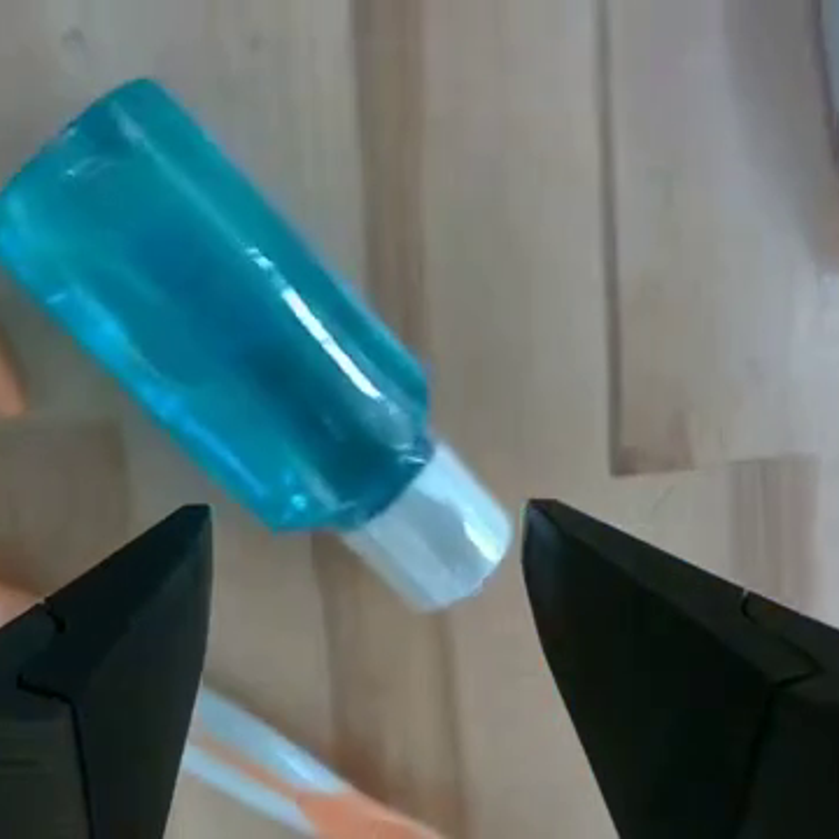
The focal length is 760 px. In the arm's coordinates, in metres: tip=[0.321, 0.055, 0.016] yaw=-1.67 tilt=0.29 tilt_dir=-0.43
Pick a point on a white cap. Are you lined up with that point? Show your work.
White cap: pixel (436, 534)
Spot straight below the gripper: (375, 529)
Error right in the picture ≈ 0.009 m
Error up in the picture ≈ -0.002 m
Picture right, in the arm's axes = (cos(yaw), sin(yaw)) = (cos(-1.67), sin(-1.67)) = (-0.099, -0.995)
Picture up, in the arm's axes = (-sin(yaw), cos(yaw)) = (0.995, -0.099)
Move = error right × picture right + error up × picture up = 0.009 × (-0.099, -0.995) + (-0.002) × (0.995, -0.099) = (-0.003, -0.009) m
Goal = tip + move = (0.321, 0.055) + (-0.003, -0.009) = (0.318, 0.046) m
Distance to move = √((-0.003)² + (-0.009)²) = 0.009 m
Lined up (within 0.02 m)? 0.009 < 0.02, so yes
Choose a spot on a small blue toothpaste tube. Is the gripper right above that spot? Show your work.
Small blue toothpaste tube: pixel (224, 350)
Spot straight below the gripper: (375, 529)
Error right in the picture ≈ -0.023 m
Error up in the picture ≈ 0.027 m
Picture right, in the arm's axes = (cos(yaw), sin(yaw)) = (cos(-1.67), sin(-1.67)) = (-0.099, -0.995)
Picture up, in the arm's axes = (-sin(yaw), cos(yaw)) = (0.995, -0.099)
Move = error right × picture right + error up × picture up = -0.023 × (-0.099, -0.995) + 0.027 × (0.995, -0.099) = (0.029, 0.020) m
Goal = tip + move = (0.321, 0.055) + (0.029, 0.020) = (0.350, 0.075) m
Distance to move = √(0.029² + 0.020²) = 0.035 m
Lined up (within 0.02 m)? 0.035 ≥ 0.02, so no
